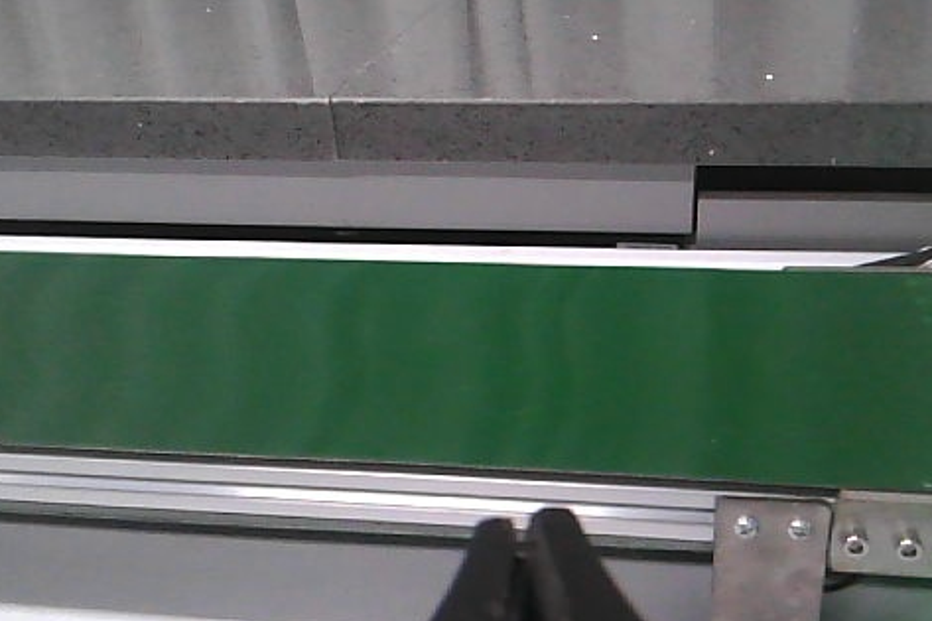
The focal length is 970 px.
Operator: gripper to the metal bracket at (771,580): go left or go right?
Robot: right
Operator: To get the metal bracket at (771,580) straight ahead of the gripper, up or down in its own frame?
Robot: down
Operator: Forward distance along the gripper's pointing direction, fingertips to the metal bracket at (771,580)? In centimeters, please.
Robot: 15.5
